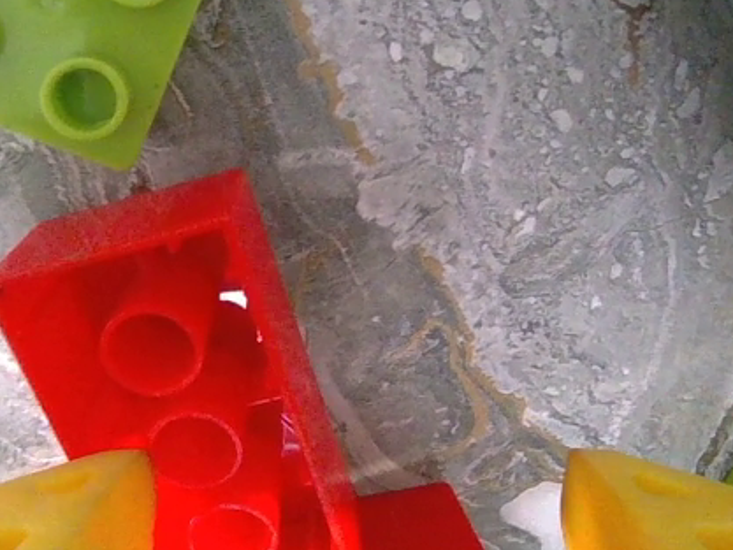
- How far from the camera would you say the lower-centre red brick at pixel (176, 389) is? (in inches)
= 3.4
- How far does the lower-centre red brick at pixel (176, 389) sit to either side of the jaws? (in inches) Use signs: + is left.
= +0.8
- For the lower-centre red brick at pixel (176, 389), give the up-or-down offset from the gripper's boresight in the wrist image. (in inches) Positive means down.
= -0.5
